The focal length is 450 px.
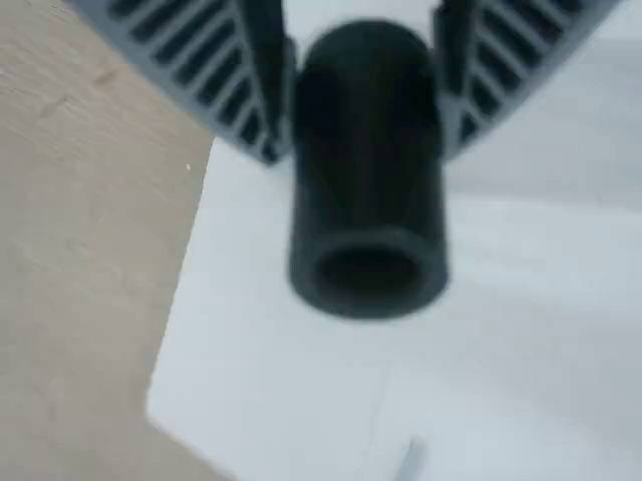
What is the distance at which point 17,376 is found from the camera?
278 mm

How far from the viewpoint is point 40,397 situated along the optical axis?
10.98 inches

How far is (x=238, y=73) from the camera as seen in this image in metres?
0.08

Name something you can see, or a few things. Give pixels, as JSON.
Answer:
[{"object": "black sleeve", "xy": [366, 170]}]
